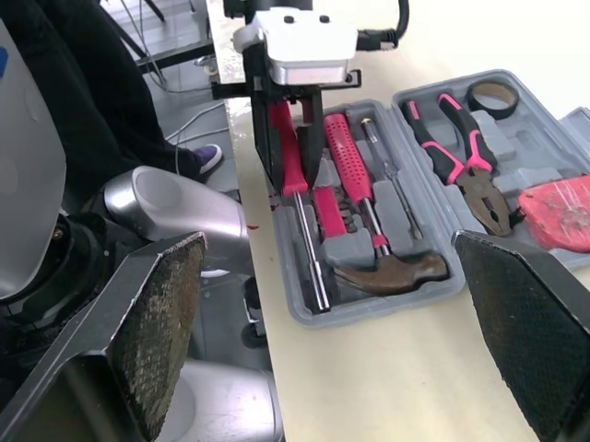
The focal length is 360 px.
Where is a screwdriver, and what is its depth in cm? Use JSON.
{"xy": [296, 186], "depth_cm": 27.3}
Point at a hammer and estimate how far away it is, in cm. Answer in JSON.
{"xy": [396, 276], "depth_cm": 24.5}
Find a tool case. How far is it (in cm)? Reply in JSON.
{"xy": [537, 151], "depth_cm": 28.6}
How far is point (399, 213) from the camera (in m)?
0.271
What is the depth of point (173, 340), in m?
0.077
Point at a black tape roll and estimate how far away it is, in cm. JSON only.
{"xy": [499, 91], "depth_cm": 31.9}
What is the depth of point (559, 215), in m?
0.248
